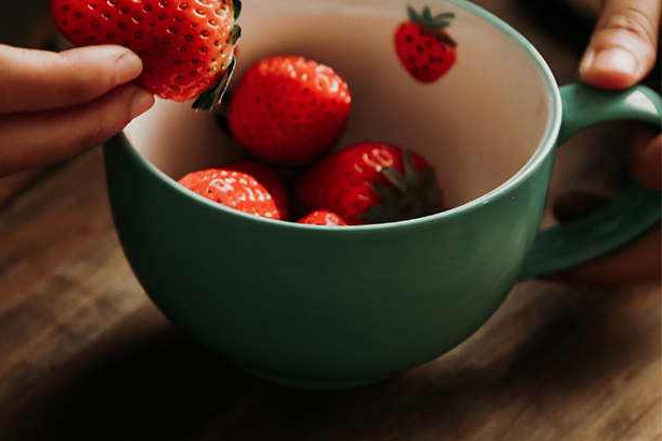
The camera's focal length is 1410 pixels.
The red strawberry at pixel <158, 24> and the green ceramic mug at pixel <388, 263> sit about 85mm from each other.
